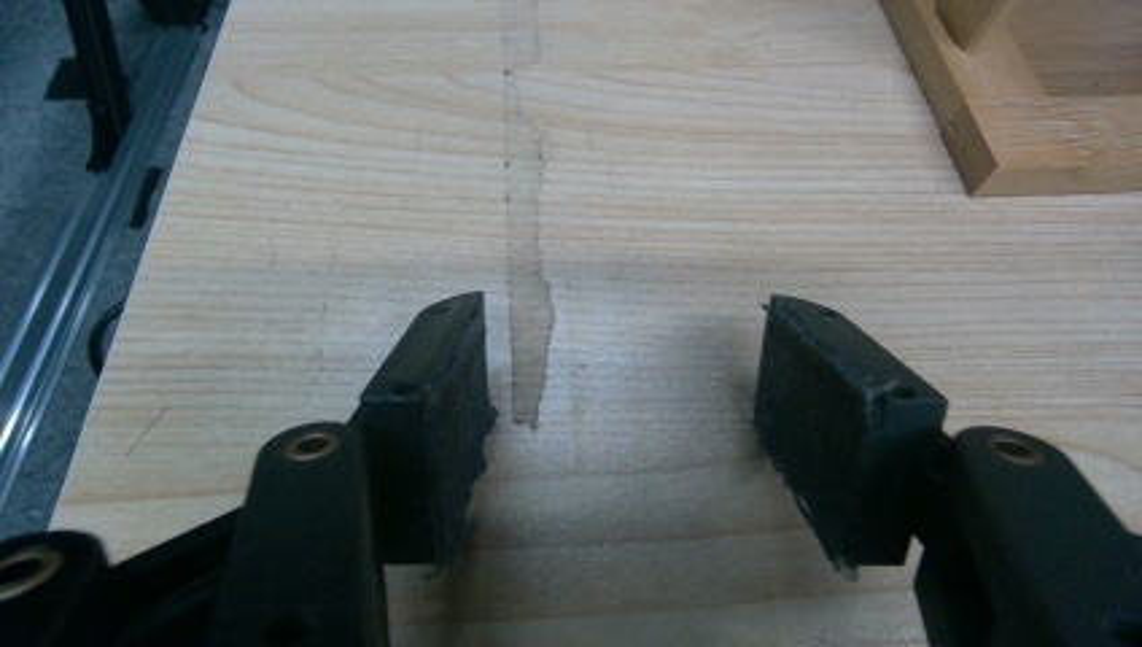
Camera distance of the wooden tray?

Depth: 5 inches.

